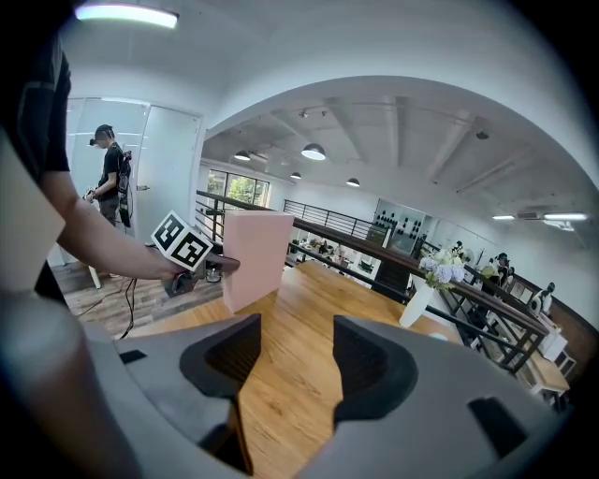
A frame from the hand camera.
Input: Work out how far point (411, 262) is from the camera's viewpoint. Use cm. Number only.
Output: 69.1
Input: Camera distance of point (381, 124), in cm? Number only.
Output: 267.6
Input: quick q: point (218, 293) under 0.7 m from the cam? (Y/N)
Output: N
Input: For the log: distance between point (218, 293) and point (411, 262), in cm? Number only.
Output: 179.3
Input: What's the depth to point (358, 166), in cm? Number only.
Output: 556.0
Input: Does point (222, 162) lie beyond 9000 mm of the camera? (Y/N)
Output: N
